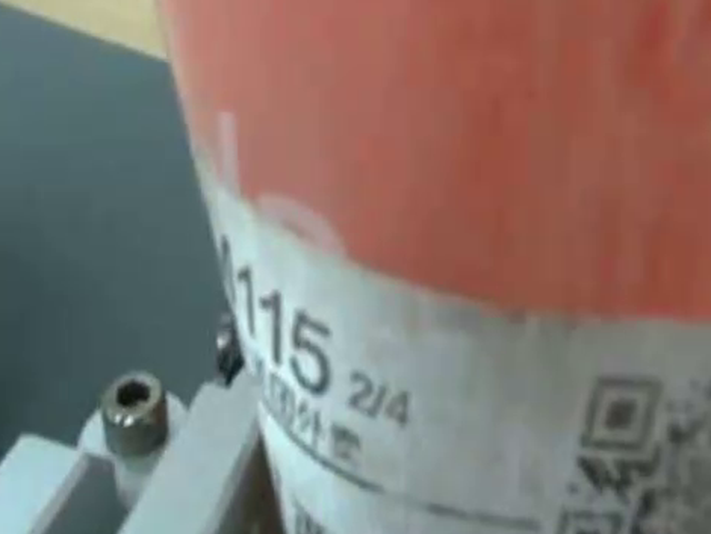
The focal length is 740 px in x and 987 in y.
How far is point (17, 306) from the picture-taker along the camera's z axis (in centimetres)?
21.8

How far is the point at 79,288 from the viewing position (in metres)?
0.22

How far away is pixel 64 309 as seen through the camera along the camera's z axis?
215mm

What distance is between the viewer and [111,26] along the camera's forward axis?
1.308ft

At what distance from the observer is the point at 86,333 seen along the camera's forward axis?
8.19 inches

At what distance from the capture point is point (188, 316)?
0.694 ft

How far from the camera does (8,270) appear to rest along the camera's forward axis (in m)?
0.23
